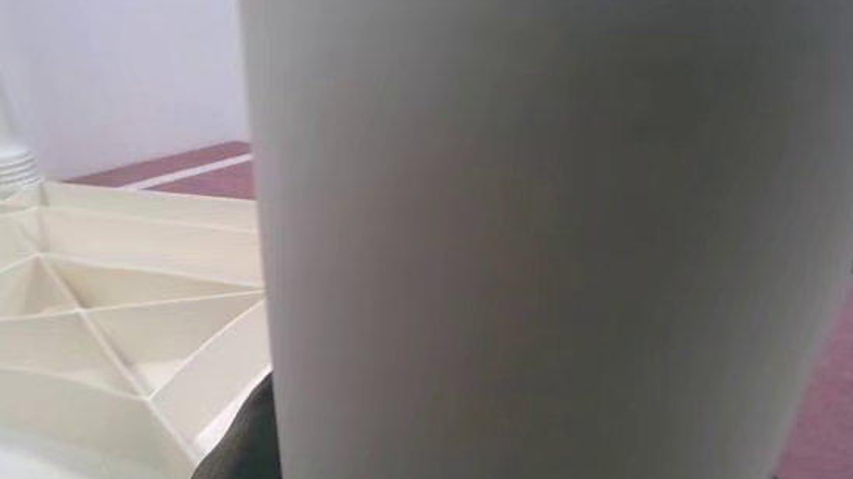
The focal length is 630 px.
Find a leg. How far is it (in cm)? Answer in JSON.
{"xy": [525, 262], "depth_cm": 5.0}
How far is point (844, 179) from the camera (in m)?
0.05
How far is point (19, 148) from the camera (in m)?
0.47
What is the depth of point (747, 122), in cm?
4.5
